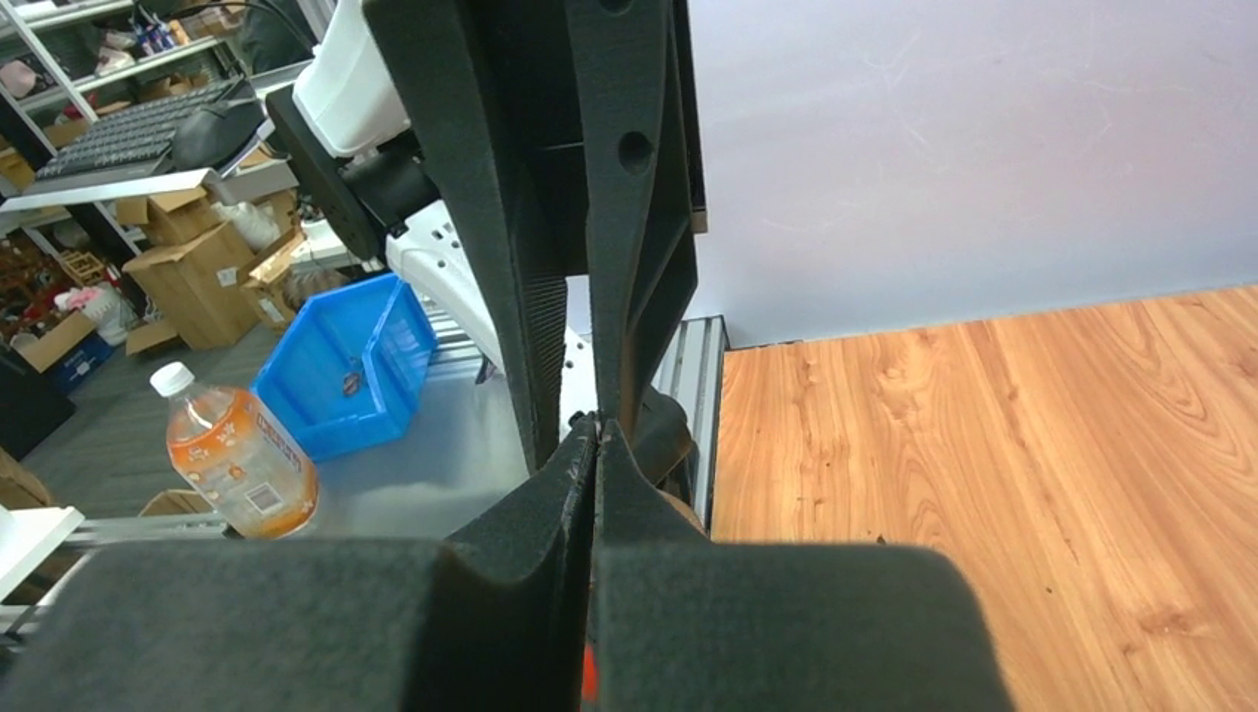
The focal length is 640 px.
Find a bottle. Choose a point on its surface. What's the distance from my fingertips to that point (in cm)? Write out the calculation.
Where the fingertips would meet: at (597, 436), depth ≈ 14.9 cm
Bottle: at (239, 447), depth ≈ 60.3 cm
Ahead = object depth − fingertip depth = 60.3 − 14.9 = 45.4 cm
Right of the fingertips ≈ -35.9 cm
Down from the fingertips ≈ 7.1 cm
Total distance = √(ahead² + right² + down²) = √(45.4² + (-35.9)² + 7.1²) = 58.3 cm
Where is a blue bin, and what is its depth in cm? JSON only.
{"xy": [349, 373], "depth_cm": 87.7}
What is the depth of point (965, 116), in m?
0.583
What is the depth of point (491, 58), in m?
0.146
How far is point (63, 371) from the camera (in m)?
3.376
